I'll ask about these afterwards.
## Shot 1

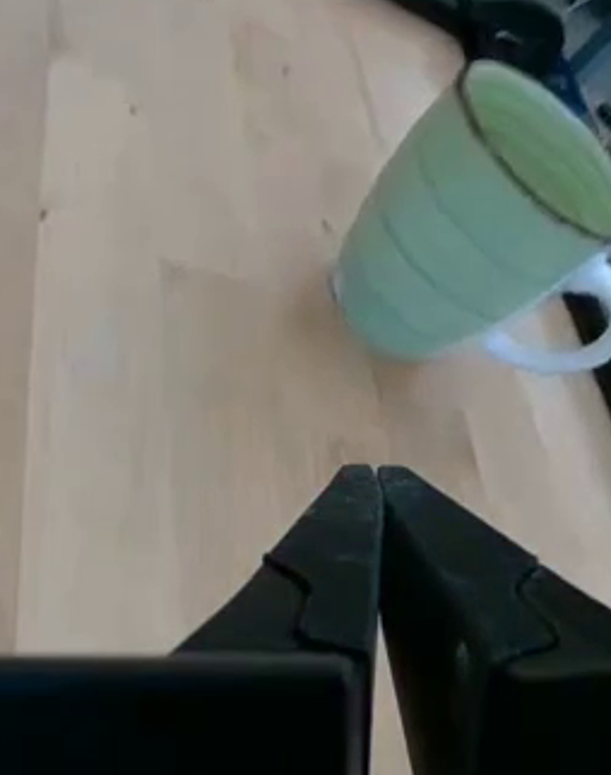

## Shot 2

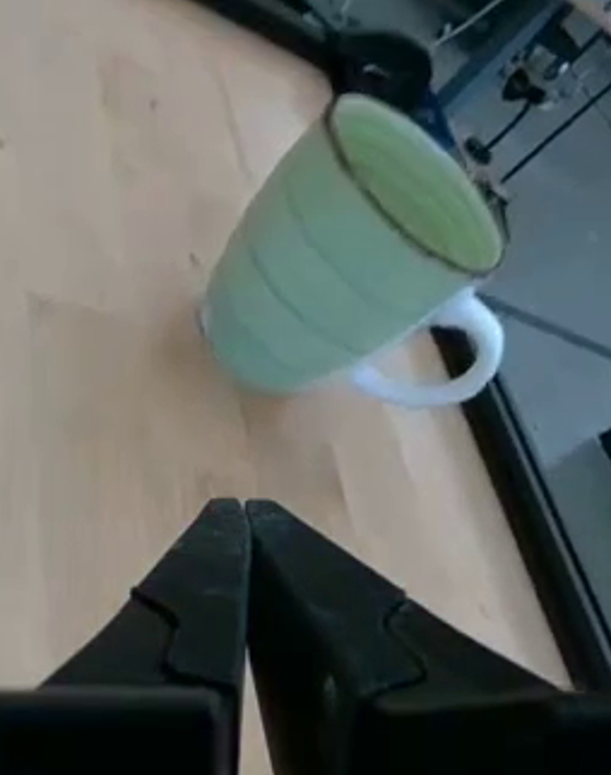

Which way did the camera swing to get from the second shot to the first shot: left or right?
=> left
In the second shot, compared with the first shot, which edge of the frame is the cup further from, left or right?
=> right
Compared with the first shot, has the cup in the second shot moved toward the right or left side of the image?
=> left
